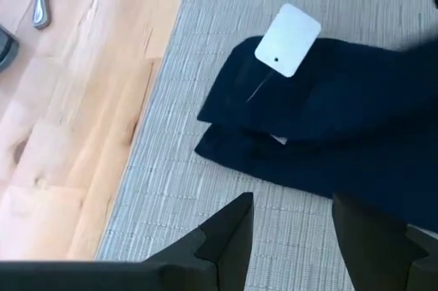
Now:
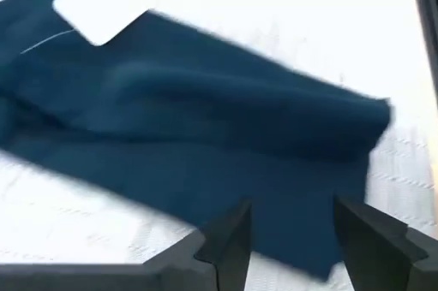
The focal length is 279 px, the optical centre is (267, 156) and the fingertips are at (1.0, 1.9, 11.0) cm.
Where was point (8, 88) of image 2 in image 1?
[245, 127]
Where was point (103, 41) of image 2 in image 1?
[293, 72]
